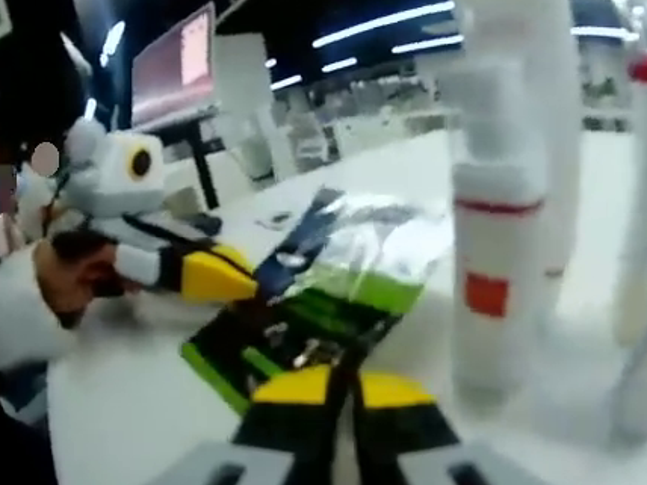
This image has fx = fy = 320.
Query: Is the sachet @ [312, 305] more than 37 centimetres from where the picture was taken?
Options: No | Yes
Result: No
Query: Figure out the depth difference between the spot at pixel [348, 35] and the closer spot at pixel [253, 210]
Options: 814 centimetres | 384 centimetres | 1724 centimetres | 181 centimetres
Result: 384 centimetres
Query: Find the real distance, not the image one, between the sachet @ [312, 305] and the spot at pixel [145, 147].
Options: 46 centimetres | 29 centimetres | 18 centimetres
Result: 18 centimetres
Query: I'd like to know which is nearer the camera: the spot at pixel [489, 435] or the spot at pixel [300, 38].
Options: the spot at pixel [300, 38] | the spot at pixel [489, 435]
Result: the spot at pixel [489, 435]
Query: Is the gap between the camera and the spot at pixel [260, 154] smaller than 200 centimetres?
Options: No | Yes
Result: No
